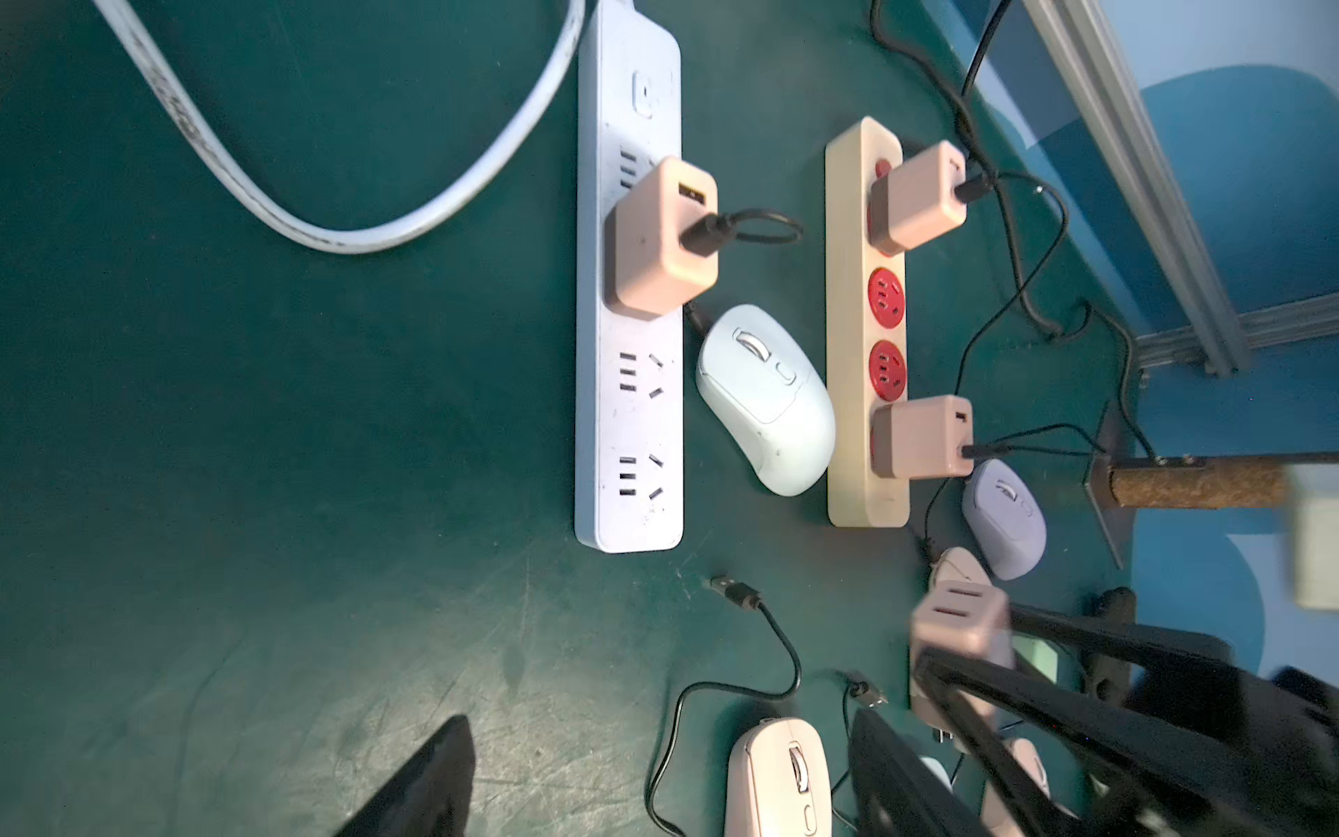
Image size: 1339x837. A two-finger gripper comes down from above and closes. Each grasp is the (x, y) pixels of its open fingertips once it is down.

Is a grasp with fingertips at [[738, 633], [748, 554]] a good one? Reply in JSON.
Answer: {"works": true}

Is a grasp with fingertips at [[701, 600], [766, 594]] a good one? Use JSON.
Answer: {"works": true}

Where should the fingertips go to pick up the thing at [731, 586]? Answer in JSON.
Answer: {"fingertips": [[736, 626], [738, 559]]}

